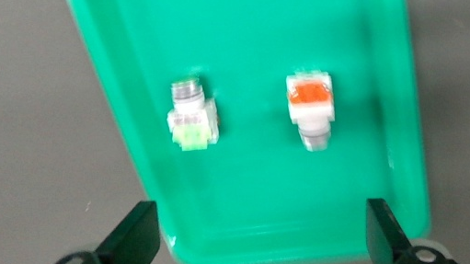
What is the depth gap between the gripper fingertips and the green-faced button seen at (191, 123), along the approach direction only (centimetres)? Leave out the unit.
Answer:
15.5
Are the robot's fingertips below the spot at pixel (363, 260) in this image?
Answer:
no
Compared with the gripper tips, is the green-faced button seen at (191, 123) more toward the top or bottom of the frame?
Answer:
top
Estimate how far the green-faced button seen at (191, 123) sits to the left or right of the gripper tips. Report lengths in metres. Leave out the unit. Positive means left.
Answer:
0.074
